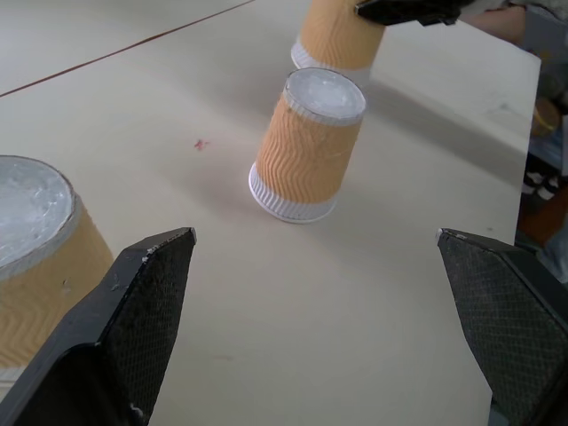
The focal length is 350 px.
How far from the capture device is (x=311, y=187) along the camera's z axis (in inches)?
9.43

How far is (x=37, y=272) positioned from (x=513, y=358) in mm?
138

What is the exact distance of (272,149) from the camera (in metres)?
0.23

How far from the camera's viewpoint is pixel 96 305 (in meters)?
0.06

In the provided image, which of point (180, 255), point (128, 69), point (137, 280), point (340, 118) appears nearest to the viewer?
point (137, 280)

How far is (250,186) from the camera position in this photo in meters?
0.27

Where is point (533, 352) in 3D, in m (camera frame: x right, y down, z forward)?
(0.045, 0.025, 0.063)

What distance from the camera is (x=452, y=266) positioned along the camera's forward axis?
3.73 inches

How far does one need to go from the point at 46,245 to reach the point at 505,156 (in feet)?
1.41

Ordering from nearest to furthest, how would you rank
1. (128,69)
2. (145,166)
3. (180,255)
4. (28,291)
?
(180,255), (28,291), (145,166), (128,69)

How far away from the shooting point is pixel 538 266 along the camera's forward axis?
0.231ft

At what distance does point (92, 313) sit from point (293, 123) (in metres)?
0.17

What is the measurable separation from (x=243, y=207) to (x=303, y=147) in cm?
6.6

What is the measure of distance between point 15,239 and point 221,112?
0.22 meters

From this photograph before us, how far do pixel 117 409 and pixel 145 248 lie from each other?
31 millimetres

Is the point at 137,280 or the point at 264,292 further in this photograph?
the point at 264,292

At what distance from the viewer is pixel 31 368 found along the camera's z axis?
54 millimetres

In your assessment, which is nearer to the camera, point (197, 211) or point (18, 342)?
point (18, 342)

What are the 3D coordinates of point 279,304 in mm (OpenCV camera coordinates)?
(-3, 56, 215)

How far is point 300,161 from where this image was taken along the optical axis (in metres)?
0.22

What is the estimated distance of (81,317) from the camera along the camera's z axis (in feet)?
0.20

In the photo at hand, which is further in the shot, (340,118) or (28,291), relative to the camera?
(340,118)

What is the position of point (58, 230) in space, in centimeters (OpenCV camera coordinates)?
(-7.7, 0.6, 11.8)
